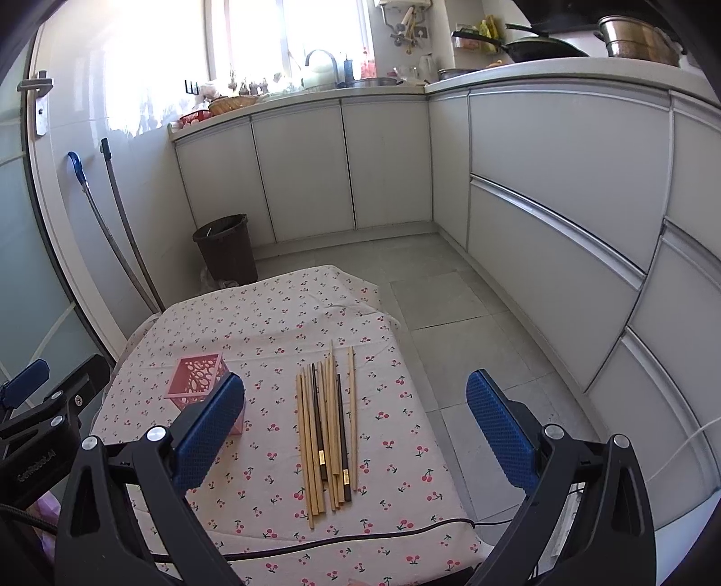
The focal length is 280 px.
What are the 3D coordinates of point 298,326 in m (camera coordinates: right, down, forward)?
(-0.108, 0.053, 0.512)

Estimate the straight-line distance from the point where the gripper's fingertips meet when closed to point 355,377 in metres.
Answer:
0.296

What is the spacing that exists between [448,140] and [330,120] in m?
0.516

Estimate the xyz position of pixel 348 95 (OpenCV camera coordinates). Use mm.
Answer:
(-34, -879, 973)

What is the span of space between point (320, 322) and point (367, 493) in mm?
326

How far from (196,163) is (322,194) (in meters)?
0.646

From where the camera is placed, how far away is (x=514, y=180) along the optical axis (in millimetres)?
637

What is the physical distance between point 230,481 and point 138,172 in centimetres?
107.4

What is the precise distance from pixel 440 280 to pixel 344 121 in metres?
0.811

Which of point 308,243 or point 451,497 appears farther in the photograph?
point 308,243

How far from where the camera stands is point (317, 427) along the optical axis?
34.2 centimetres

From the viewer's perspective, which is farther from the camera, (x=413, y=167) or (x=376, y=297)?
(x=413, y=167)

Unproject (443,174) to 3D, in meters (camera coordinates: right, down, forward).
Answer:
(0.393, -0.552, 1.112)

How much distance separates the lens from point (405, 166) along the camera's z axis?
120.1 cm

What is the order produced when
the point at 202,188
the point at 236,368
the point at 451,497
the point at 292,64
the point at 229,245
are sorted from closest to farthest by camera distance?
the point at 451,497, the point at 236,368, the point at 229,245, the point at 202,188, the point at 292,64

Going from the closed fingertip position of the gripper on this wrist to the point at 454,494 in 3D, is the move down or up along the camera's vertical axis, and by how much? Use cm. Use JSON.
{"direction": "down", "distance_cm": 18.8}

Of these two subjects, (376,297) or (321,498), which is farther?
(376,297)

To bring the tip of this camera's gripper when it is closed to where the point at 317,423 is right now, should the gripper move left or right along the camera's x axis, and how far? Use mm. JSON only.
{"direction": "left", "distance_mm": 54}

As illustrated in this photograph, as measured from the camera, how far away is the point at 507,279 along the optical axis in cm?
80.1

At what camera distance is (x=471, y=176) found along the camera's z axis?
0.877m

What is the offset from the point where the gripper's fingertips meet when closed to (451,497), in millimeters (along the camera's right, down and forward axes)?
(108, 190, 112)

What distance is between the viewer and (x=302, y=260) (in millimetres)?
1346

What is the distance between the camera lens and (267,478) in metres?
0.283

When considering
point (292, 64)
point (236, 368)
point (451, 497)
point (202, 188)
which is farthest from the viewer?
point (292, 64)

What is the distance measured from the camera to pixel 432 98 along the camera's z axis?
972 millimetres

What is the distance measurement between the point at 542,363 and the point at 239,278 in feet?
3.894

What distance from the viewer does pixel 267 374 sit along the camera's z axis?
43.2cm
